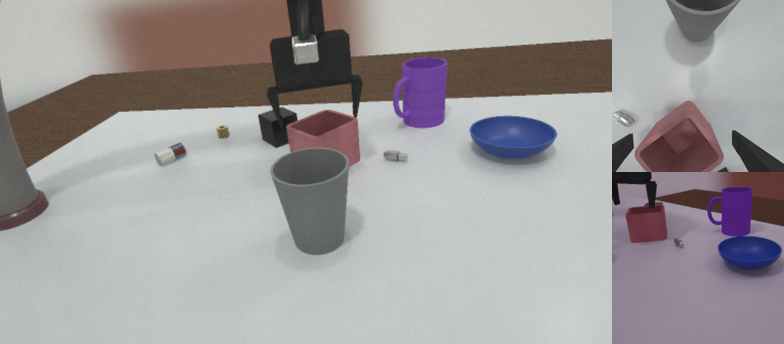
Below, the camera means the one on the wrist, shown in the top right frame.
(1) Range to the plug @ (623,119)?
Solution: 17.0 centimeters
(2) How far is point (664,10) from me, looking through this camera?
Solution: 17.8 centimeters
(3) What's the camera depth reading for the bin @ (680,143)?
Solution: 19.4 centimeters
